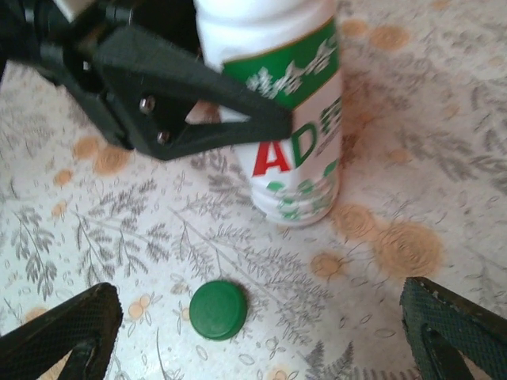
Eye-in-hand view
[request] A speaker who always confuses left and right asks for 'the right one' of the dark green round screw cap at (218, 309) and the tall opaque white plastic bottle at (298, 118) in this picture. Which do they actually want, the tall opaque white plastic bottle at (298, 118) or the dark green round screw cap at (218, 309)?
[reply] The dark green round screw cap.
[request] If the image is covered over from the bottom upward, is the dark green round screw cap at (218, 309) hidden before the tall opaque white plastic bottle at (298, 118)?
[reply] Yes.
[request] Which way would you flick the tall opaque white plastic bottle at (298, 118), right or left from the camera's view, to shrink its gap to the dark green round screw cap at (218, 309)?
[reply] Left.
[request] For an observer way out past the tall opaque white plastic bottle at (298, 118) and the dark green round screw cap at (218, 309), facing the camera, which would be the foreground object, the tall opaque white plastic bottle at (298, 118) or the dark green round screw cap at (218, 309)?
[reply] The dark green round screw cap.
